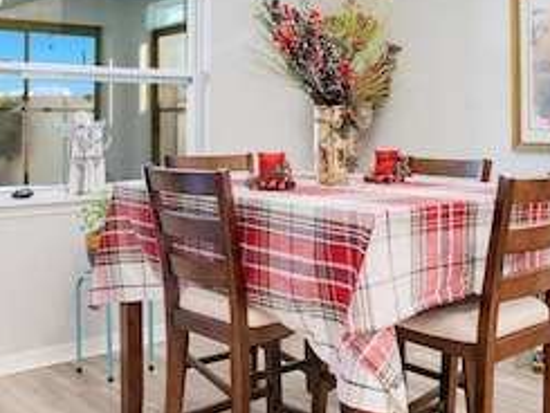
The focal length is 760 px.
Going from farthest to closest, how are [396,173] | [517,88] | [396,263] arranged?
[517,88] → [396,173] → [396,263]

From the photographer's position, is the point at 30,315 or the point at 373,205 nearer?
the point at 373,205

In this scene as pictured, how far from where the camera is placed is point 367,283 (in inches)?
66.2

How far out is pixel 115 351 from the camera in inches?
156

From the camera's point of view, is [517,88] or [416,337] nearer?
[416,337]

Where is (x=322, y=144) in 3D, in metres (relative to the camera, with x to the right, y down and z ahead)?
(0.15, -0.20, 2.38)

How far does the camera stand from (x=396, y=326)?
1.92 m

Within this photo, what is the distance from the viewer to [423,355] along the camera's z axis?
3.61 metres

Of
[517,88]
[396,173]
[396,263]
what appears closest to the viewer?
[396,263]

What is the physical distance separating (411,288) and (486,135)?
2271 mm

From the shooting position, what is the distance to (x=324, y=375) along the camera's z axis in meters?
2.58

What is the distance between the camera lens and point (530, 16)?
353cm

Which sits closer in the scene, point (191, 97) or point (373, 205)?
point (373, 205)

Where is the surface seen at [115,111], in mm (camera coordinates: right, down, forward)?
(-796, -493, 3935)

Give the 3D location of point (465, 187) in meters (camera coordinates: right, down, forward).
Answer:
(0.59, -0.06, 2.32)

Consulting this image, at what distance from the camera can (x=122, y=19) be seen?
389cm

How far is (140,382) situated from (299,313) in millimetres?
987

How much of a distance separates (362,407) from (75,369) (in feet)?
7.37

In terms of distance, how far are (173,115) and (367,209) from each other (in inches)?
101

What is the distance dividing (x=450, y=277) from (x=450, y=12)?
2.46 metres

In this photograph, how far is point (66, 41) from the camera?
12.2 feet

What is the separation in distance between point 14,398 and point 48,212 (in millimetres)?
838

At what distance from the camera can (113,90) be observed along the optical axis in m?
3.91
